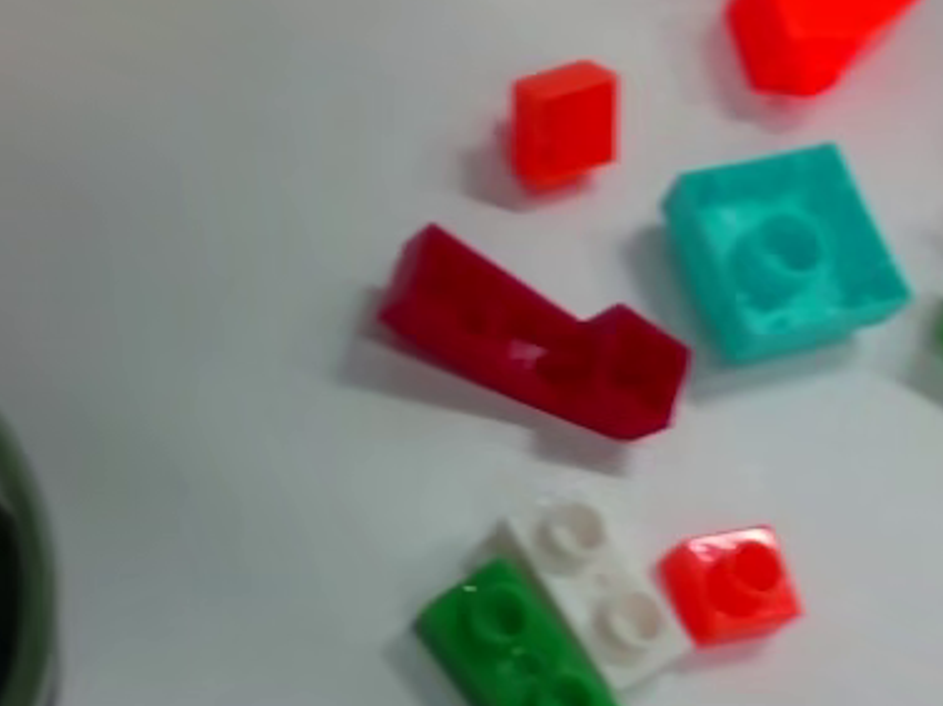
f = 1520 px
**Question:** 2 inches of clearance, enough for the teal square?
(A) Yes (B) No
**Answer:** (A) Yes

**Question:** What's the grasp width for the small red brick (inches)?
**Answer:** 0.7 inches

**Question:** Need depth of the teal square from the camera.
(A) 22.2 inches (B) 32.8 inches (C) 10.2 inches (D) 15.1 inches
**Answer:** (C) 10.2 inches

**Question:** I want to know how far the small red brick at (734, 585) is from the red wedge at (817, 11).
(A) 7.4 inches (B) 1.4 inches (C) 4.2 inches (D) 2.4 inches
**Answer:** (C) 4.2 inches

